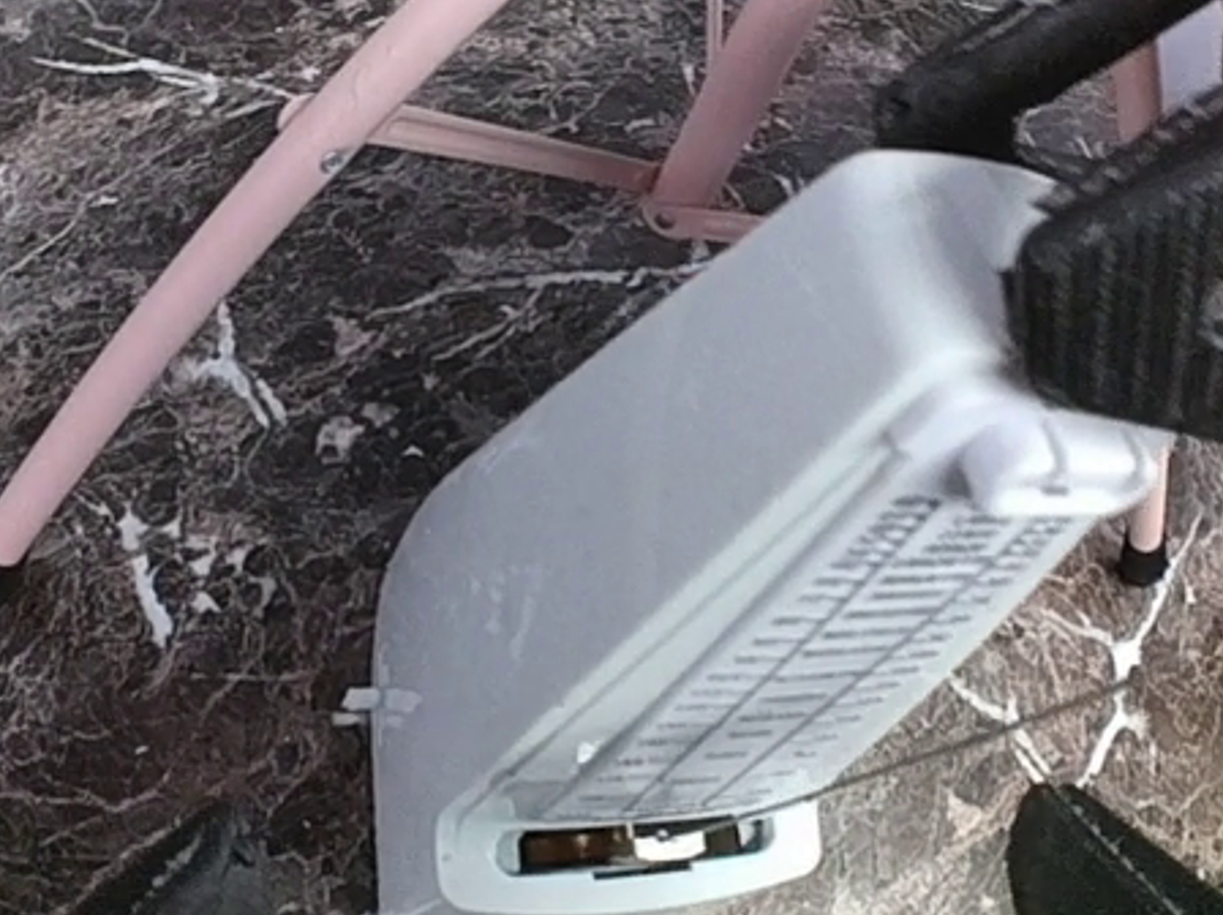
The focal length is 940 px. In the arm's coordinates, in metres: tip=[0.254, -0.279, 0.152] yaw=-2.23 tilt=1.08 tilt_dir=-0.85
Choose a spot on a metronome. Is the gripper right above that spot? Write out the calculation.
Metronome: at (704, 524)
Going straight down, the gripper lands at: (507, 895)
Error right in the picture ≈ -0.001 m
Error up in the picture ≈ 0.031 m
Picture right, in the arm's axes = (cos(yaw), sin(yaw)) = (cos(-2.23), sin(-2.23)) = (-0.612, -0.790)
Picture up, in the arm's axes = (-sin(yaw), cos(yaw)) = (0.790, -0.612)
Move = error right × picture right + error up × picture up = -0.001 × (-0.612, -0.790) + 0.031 × (0.790, -0.612) = (0.025, -0.018) m
New position = tip + move = (0.254, -0.279) + (0.025, -0.018) = (0.279, -0.297) m
Length of the move = √(0.025² + (-0.018)²) = 0.031 m
Lined up (within 0.02 m)? 0.031 ≥ 0.02, so no
